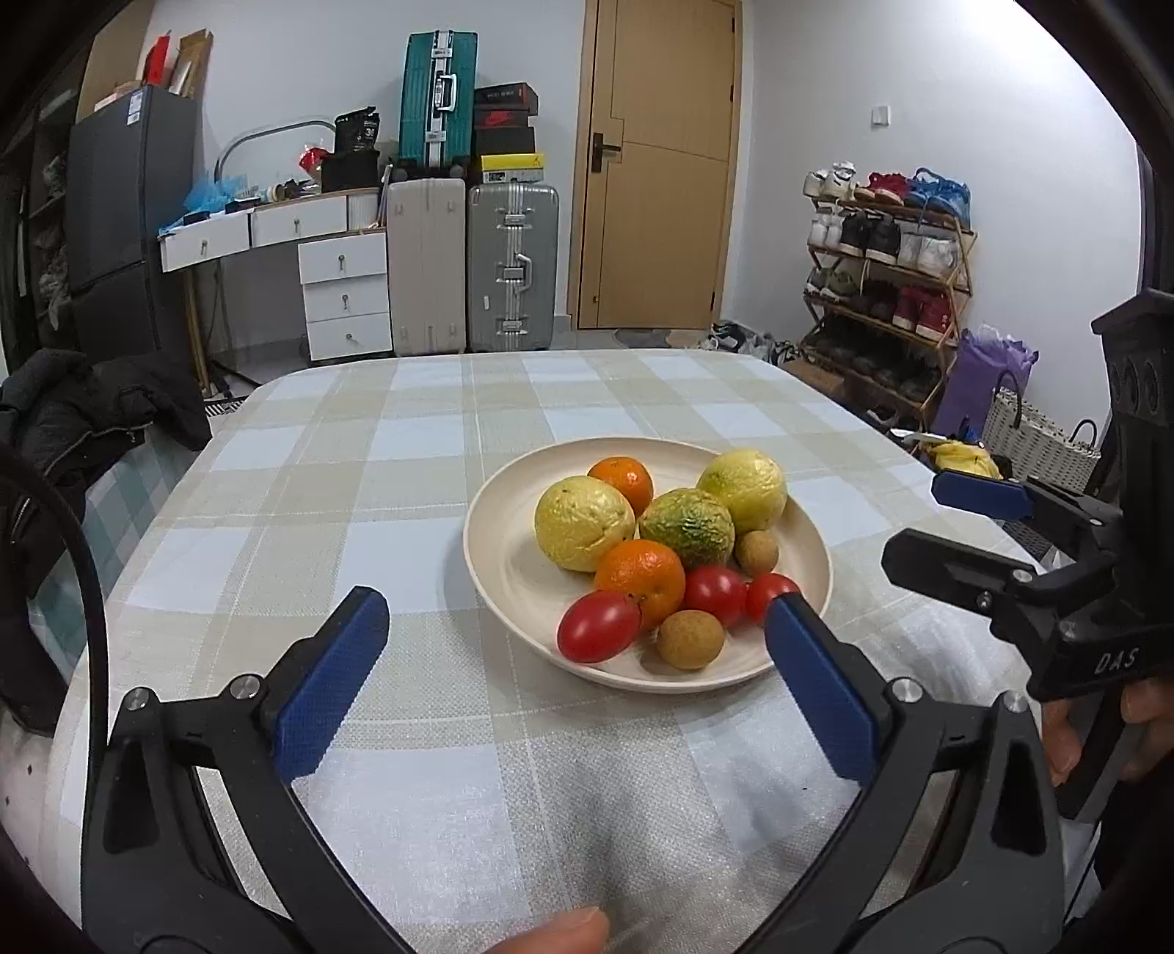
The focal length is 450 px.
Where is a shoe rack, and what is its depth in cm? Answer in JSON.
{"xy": [947, 356], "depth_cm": 118.0}
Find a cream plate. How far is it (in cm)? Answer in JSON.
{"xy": [523, 588], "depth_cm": 21.6}
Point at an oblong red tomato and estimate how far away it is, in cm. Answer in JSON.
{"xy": [715, 591], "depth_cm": 18.8}
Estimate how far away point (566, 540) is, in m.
0.206
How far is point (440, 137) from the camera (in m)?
1.508
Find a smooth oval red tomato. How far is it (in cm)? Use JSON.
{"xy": [601, 624], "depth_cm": 15.8}
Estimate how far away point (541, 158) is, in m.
1.788
